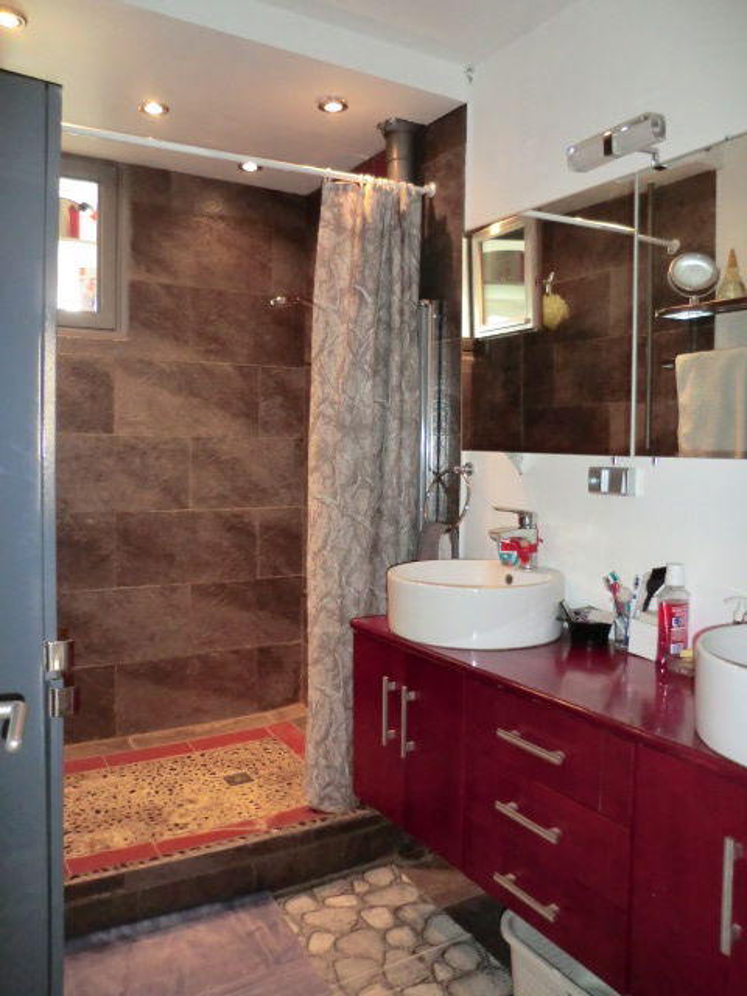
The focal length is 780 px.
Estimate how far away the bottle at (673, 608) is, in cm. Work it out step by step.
Edges: (673, 564), (673, 660)
Physical size ~ 20.1 cm
Apparent size = 660 - 564 = 96 px
Depth = focal length * physical size / apparent size = 780 * 20.1 / 96 = 163.3 cm
